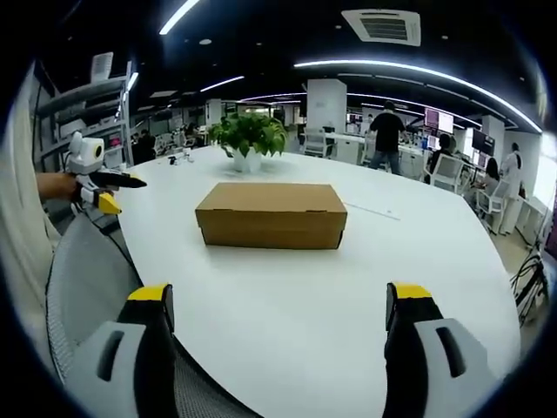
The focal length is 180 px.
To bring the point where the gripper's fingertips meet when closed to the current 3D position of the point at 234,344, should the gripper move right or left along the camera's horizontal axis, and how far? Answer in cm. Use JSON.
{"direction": "left", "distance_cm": 7.0}

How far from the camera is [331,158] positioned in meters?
3.360

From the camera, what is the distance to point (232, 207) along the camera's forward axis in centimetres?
34.3

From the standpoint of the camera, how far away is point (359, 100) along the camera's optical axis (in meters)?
4.944

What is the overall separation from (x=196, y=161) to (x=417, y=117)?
6207mm

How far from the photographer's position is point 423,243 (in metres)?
0.362

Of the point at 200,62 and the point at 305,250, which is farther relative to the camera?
the point at 200,62

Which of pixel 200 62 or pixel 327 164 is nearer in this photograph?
pixel 327 164

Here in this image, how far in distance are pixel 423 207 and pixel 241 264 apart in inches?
26.41

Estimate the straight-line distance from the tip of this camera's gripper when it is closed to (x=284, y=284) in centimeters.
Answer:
18.1

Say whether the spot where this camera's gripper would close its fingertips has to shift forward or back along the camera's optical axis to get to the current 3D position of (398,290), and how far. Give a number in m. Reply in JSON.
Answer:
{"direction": "back", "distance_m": 0.043}

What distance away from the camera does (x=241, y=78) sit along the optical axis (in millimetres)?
4571

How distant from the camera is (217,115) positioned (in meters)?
5.663

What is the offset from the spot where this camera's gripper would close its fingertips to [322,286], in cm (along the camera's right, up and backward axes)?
(6.2, -8.1, -15.5)

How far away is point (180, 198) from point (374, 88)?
6371 millimetres

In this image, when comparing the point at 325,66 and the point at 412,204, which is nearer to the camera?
the point at 412,204

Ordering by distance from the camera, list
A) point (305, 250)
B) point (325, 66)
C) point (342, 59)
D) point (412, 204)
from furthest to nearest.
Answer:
point (325, 66)
point (342, 59)
point (412, 204)
point (305, 250)

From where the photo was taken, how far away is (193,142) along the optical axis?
16.322 feet

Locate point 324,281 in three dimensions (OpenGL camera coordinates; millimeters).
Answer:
(78, -131, -293)

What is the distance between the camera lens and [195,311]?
22.9cm

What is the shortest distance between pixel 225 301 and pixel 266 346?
99 mm

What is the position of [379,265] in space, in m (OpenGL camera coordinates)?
(0.201, -0.119, -0.318)

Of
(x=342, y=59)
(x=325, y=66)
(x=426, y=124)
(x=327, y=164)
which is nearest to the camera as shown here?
(x=327, y=164)

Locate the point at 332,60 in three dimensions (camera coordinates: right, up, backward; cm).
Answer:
(120.9, 327.3, -303.6)

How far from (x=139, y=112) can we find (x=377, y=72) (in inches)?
303.94

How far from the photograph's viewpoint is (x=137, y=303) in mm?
65

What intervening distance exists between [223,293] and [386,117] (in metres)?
2.934
